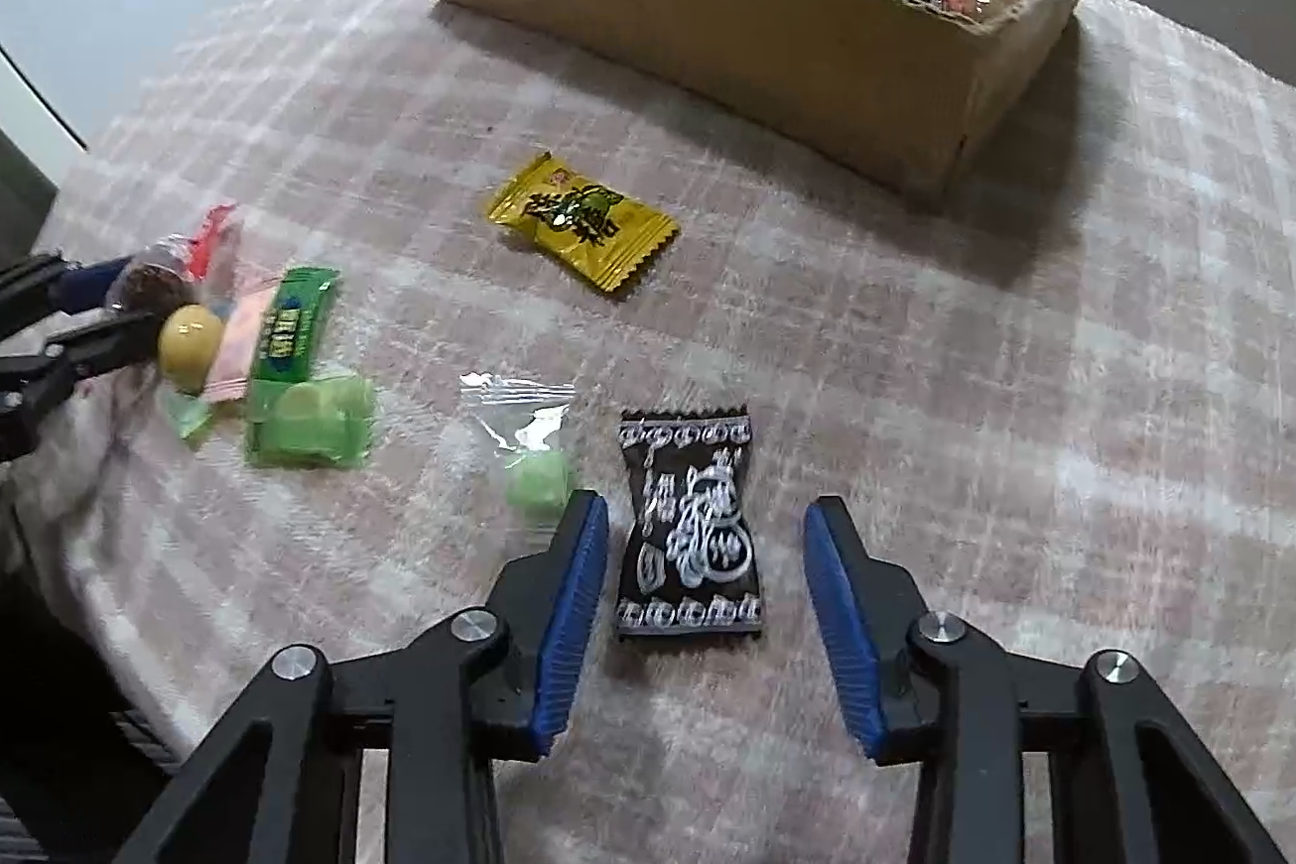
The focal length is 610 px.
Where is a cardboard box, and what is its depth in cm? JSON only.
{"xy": [713, 6], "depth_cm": 14.1}
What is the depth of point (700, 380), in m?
0.143
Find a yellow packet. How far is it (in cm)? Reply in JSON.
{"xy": [582, 220], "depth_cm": 15.9}
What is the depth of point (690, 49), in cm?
16.4
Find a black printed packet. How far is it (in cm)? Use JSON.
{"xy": [691, 520], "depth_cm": 12.4}
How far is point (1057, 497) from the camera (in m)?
0.121
